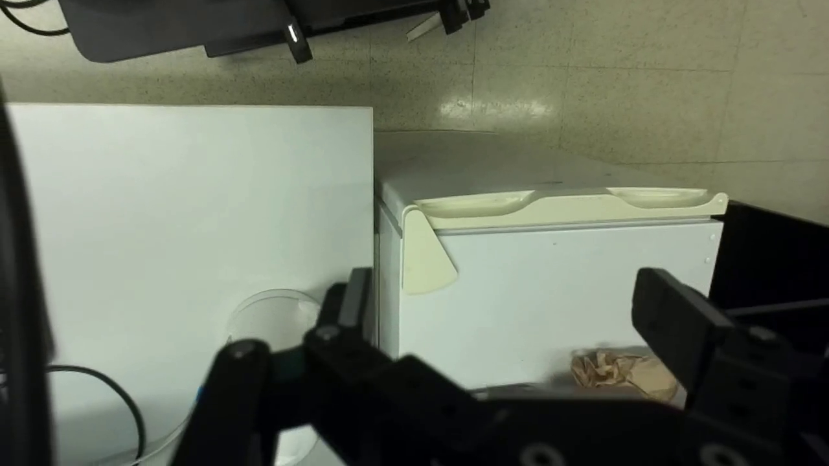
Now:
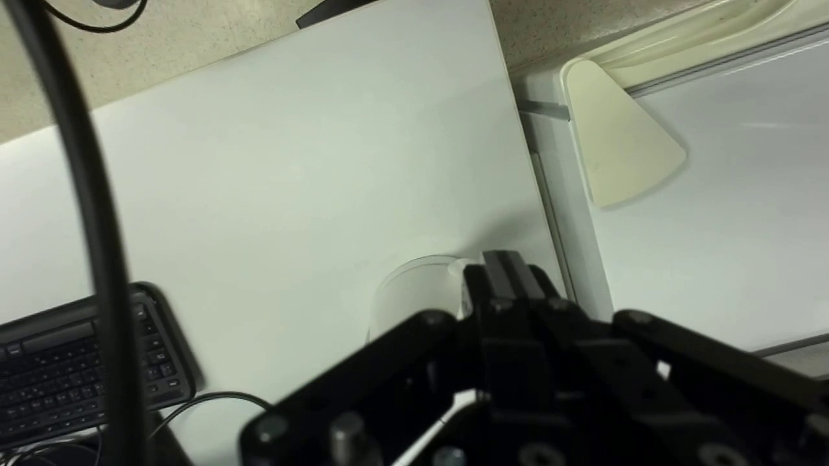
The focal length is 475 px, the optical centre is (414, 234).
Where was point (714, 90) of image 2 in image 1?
[480, 242]
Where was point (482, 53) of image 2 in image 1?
[358, 163]
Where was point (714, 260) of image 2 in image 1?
[462, 334]
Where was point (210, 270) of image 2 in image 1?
[88, 263]
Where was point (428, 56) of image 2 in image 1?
[321, 153]
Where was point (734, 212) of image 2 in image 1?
[478, 310]
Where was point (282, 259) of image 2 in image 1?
[160, 268]
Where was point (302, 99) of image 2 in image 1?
[216, 154]
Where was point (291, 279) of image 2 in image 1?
[164, 285]
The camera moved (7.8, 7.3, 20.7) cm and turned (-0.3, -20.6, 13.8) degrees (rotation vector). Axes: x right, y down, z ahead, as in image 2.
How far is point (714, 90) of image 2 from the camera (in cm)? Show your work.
Same point in image 1: (480, 242)
Lens distortion: small
Without the rotation = (480, 242) rotated by (0.3, 20.6, -13.8) degrees = (670, 200)
Parallax in y = 200 - 90 = 110 px
Pixels from centre = 200 - 234 = -34 px
Depth = (focal length * move down - pixels from centre * move ahead) / parallax = (475 * 7.3 - (-34) * 20.7) / 110 = (3467.5 - (-703.8)) / 110 = 4171.3 / 110 = 37.9 cm
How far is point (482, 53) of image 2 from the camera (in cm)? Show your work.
Same point in image 1: (358, 163)
Lens distortion: small
Without the rotation = (358, 163) rotated by (0.3, 20.6, -13.8) degrees = (513, 154)
Parallax in y = 154 - 53 = 101 px
Pixels from centre = 154 - 234 = -80 px
Depth = (focal length * move down - pixels from centre * move ahead) / parallax = (475 * 7.3 - (-80) * 20.7) / 101 = (3467.5 - (-1656)) / 101 = 5123.5 / 101 = 50.7 cm
